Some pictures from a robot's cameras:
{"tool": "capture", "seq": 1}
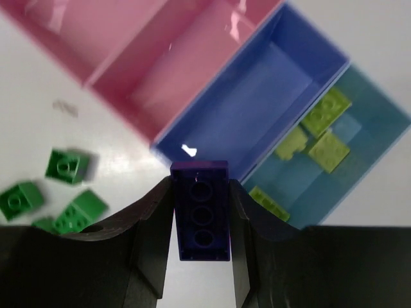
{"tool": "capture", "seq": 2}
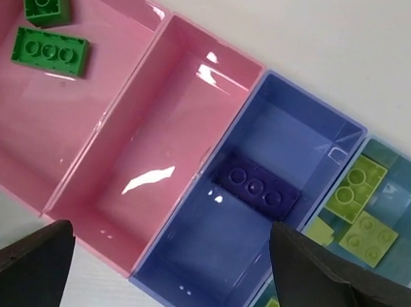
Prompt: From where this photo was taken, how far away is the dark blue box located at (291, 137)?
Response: about 31.5 cm

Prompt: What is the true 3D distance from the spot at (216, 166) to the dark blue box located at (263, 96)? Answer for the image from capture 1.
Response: about 16.9 cm

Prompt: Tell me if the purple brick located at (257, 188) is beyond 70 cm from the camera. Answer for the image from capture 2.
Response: nope

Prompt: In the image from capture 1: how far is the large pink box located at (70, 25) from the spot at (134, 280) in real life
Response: about 29.9 cm

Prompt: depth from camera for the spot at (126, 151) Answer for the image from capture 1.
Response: about 28.0 cm

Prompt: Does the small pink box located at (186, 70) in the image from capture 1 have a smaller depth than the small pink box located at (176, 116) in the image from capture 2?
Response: yep

